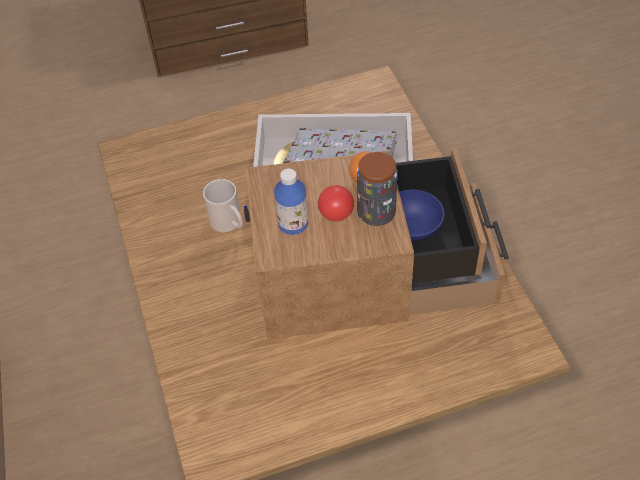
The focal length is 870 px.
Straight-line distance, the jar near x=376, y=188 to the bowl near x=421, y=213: 0.28 metres.
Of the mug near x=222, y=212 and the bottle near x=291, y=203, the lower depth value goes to the bottle.
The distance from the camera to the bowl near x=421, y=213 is 1.88 metres.
